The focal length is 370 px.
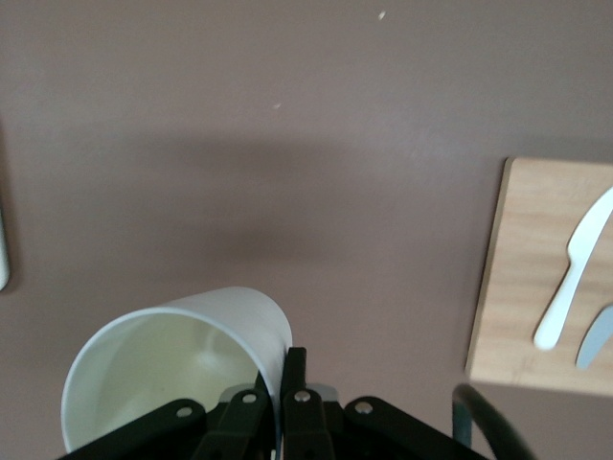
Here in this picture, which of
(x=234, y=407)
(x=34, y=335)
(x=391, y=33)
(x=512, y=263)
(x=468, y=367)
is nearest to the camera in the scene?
(x=234, y=407)

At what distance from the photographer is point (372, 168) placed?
372 mm

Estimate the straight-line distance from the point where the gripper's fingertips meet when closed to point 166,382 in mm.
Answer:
63

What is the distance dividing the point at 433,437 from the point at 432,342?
33.4cm

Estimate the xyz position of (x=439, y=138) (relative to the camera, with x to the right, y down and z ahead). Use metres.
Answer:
(0.127, -0.091, 0.361)

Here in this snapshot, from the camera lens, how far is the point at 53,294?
0.425 m

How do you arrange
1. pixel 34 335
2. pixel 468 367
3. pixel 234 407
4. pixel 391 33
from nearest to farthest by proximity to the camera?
pixel 234 407 → pixel 391 33 → pixel 468 367 → pixel 34 335

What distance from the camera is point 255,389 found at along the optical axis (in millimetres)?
122

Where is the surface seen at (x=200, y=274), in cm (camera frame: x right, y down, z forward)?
(-11.9, 4.7, 40.7)

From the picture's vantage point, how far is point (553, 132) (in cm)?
35.2

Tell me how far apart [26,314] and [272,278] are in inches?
11.76

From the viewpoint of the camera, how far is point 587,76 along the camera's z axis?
1.115 feet

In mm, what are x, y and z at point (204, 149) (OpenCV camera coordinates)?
(-107, -84, 378)

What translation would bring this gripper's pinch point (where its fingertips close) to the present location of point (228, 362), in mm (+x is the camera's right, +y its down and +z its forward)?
(-35, 14, 45)

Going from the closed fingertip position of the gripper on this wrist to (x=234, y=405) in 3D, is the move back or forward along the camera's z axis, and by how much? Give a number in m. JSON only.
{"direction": "back", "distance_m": 0.050}

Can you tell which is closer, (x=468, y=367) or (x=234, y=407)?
(x=234, y=407)

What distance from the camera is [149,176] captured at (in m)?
0.388

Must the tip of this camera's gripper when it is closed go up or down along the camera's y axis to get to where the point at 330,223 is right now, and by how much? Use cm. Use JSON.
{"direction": "up", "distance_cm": 6.8}

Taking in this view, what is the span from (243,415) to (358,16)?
352mm

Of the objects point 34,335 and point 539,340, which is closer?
point 539,340

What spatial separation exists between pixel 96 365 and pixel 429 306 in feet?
1.096

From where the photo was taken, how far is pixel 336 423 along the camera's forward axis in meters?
0.110

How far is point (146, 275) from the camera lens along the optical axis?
41.1 cm

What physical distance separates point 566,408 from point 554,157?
0.279 m

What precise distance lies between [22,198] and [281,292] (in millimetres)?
302

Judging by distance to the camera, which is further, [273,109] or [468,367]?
[468,367]

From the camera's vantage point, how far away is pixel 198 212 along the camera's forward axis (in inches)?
15.47
